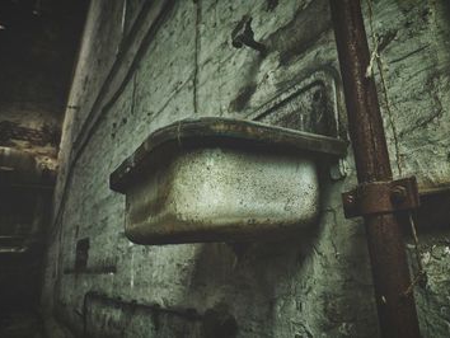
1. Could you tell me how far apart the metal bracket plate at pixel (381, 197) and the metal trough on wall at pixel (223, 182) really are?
about 10.6 in
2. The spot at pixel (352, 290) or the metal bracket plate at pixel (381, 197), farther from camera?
the spot at pixel (352, 290)
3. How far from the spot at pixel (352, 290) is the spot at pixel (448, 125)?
about 13.8 in
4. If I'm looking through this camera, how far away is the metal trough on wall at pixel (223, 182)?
about 28.3 in
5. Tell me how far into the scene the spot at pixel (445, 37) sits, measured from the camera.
about 28.0 in
